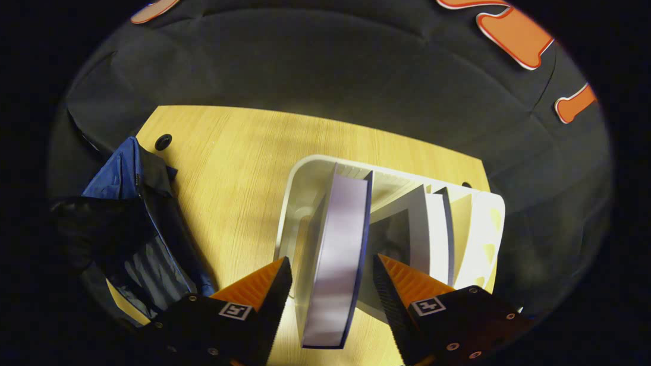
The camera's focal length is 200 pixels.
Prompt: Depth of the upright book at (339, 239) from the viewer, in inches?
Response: 5.0 inches

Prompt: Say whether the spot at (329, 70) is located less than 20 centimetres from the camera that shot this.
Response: No

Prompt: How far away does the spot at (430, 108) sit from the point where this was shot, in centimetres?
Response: 31.7 centimetres

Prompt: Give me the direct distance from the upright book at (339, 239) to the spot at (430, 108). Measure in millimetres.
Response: 351 millimetres

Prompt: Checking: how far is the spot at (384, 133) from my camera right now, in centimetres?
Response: 47.1 centimetres

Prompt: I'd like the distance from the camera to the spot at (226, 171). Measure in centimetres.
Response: 35.1 centimetres

